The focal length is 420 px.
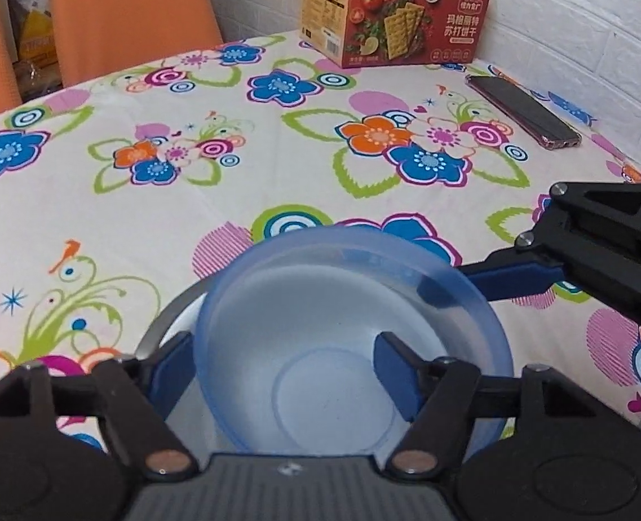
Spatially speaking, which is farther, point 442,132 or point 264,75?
point 264,75

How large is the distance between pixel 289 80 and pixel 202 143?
153mm

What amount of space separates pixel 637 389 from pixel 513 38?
0.503 meters

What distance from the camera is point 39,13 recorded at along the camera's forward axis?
0.796 m

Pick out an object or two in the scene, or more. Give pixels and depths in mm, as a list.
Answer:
- phone (526, 111): 437 mm
- bench (135, 3): 717 mm
- blue bowl (349, 342): 151 mm
- cracker box (394, 7): 430 mm

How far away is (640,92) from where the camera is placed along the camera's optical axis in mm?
390

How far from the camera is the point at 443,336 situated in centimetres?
15.4

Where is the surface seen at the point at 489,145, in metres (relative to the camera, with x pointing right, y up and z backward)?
(0.171, 0.112, -0.386)

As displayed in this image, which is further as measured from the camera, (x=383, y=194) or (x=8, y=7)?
(x=8, y=7)

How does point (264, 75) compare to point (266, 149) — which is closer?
point (266, 149)

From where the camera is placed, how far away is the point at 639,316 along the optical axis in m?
0.105

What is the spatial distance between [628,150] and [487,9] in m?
0.287

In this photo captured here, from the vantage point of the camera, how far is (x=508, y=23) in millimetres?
494

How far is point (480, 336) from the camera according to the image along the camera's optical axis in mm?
147

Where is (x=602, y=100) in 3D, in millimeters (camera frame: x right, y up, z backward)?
(384, 206, -441)

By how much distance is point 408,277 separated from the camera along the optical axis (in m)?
0.156

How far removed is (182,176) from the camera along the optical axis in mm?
303

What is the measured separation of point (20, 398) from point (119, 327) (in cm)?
14.5
